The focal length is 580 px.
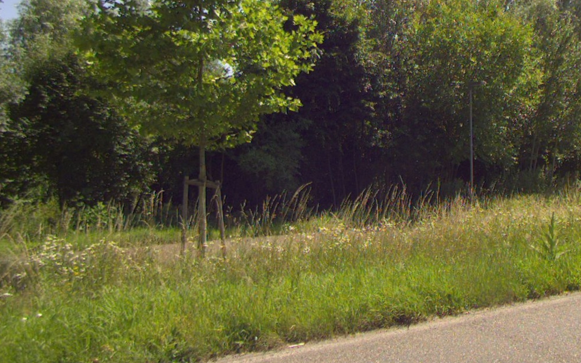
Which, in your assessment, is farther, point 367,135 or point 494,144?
point 494,144

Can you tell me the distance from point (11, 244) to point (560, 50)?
21007 mm

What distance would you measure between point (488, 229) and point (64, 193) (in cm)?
1434

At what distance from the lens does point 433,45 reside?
19.4 m

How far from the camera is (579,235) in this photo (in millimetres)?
7691

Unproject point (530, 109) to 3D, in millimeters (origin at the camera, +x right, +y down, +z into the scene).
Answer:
(10212, -2908, 23591)

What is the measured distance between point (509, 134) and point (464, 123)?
19.8ft

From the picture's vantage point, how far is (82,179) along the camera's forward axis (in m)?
19.4

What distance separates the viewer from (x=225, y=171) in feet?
69.8

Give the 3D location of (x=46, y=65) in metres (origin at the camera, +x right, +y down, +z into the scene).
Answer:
(-7.84, -3.63, 19.09)

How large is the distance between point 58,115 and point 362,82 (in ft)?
33.6

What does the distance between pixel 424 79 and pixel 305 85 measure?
4561 millimetres

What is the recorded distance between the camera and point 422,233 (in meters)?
7.92

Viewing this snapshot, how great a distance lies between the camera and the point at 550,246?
674 centimetres

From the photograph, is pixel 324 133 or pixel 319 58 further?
pixel 324 133

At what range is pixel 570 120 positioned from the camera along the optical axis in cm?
2396

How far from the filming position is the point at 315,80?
19252 millimetres

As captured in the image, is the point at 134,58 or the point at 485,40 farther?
the point at 485,40

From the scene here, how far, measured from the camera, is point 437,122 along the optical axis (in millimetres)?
20406

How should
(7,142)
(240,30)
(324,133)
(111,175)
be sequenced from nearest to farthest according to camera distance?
(240,30) < (7,142) < (111,175) < (324,133)

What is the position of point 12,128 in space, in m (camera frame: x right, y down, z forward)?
(-8.36, -1.59, 18.11)

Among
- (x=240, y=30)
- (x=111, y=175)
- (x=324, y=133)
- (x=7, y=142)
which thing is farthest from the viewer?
(x=324, y=133)

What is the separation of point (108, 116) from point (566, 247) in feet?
46.7
